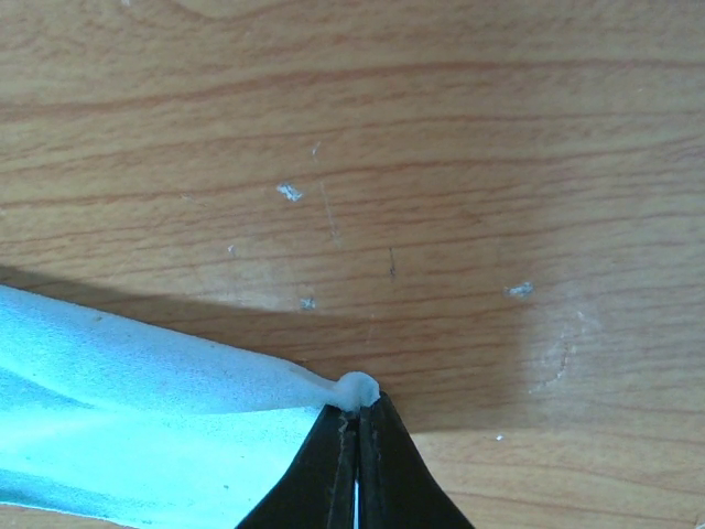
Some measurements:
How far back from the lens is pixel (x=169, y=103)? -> 79 mm.
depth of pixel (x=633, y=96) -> 70 mm.
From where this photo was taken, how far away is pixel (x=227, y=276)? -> 89 mm.
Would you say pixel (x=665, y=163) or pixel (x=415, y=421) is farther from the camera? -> Pixel (x=415, y=421).
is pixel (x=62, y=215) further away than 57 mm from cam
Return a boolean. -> True
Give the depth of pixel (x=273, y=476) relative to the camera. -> 104 mm.
